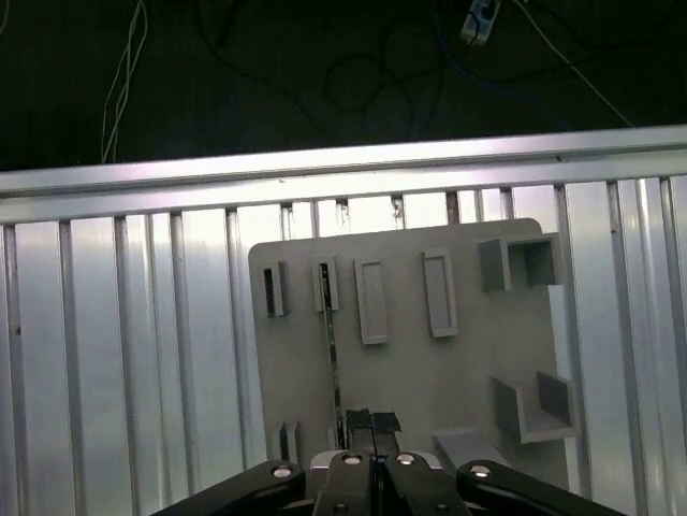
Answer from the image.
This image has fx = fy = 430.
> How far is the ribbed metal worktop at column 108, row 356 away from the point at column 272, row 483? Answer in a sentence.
The Euclidean distance from the ribbed metal worktop at column 108, row 356 to the point at column 272, row 483 measures 24.5 cm.
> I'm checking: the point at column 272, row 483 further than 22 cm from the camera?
nope
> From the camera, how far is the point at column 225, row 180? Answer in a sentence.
The distance between the camera and the point at column 225, row 180 comes out to 30.7 cm.
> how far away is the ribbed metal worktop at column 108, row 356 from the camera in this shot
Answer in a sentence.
From where the picture was taken, the ribbed metal worktop at column 108, row 356 is about 30.0 cm away.
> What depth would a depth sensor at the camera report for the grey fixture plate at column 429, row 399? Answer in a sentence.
In camera coordinates, the grey fixture plate at column 429, row 399 has a depth of 29.5 cm.
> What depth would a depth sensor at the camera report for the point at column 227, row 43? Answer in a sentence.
The point at column 227, row 43 is at a depth of 113.8 cm.
